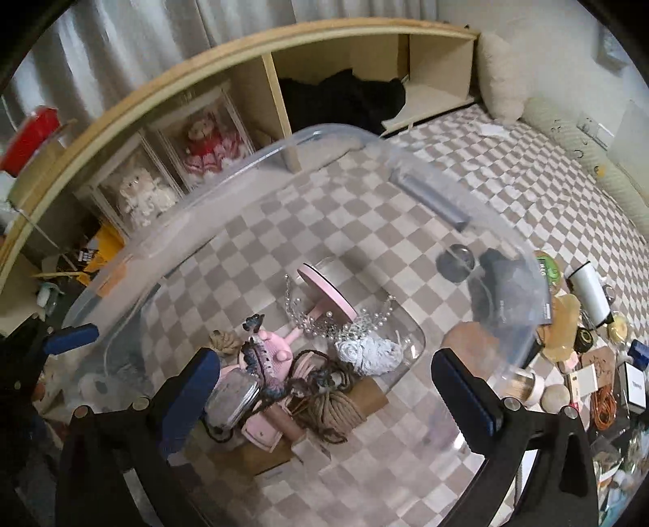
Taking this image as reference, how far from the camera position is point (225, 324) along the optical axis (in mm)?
348

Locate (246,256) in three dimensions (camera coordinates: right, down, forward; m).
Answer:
(-0.135, -0.037, 0.402)

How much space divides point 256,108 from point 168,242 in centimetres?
30.3

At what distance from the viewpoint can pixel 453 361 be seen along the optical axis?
9.1 cm

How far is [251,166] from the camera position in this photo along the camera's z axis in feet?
0.65

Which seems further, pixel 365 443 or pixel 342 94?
pixel 342 94

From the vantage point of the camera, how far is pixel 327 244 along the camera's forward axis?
0.40m

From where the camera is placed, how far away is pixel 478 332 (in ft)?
1.03

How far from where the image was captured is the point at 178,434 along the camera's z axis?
0.07 m

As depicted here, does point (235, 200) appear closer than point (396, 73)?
Yes

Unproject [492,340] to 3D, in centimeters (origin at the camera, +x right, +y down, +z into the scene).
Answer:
(24.7, 9.3, 30.6)

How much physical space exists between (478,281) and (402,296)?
0.460 ft

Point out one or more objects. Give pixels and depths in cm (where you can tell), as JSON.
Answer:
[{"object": "orange cord", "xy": [604, 405]}, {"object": "checkered floor mat", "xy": [507, 195], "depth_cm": 43.3}, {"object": "wooden shelf", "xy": [260, 61]}, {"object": "cream pillow", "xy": [501, 77]}, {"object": "clear plastic bin", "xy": [308, 136]}, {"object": "white cylinder", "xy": [588, 292]}]

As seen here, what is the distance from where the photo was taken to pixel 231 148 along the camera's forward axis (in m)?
0.42

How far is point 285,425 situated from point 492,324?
32.1 cm

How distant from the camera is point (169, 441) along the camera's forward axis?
58mm

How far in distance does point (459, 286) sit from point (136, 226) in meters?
0.58

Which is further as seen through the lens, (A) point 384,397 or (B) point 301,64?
(B) point 301,64
